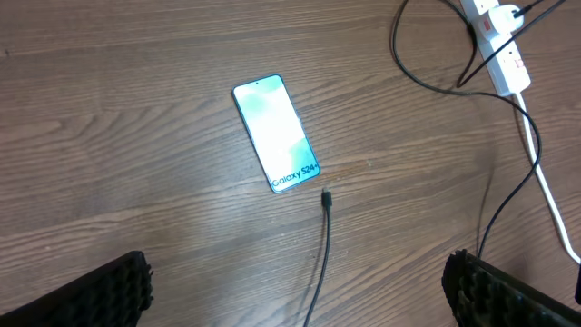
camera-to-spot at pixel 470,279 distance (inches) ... 3
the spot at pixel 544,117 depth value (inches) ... 22
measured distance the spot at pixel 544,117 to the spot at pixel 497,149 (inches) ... 6
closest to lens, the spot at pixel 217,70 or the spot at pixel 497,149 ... spot at pixel 217,70
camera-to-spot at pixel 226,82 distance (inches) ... 16
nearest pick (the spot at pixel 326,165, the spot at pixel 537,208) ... spot at pixel 326,165
